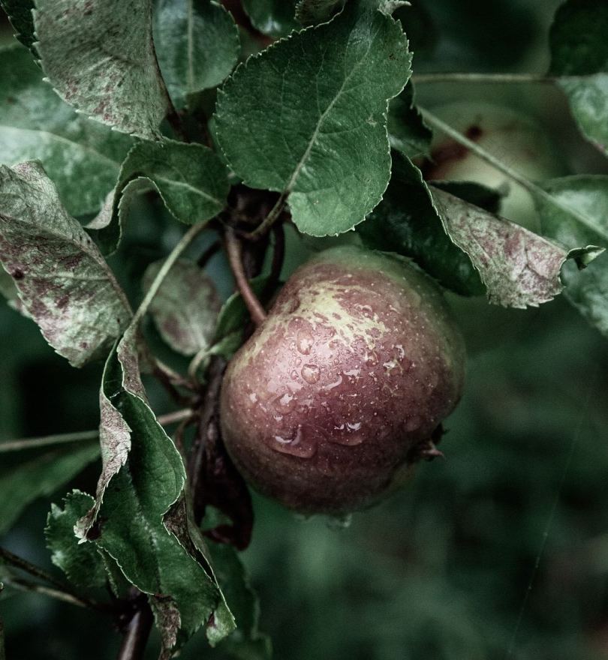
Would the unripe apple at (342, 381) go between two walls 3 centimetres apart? nope
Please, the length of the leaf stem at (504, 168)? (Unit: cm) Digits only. 5.7
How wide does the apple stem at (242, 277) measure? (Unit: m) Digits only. 0.003
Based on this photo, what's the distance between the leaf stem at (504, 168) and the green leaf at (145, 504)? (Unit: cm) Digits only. 12.9
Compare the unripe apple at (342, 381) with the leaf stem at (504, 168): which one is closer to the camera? unripe apple
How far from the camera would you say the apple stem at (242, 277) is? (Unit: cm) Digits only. 28.9
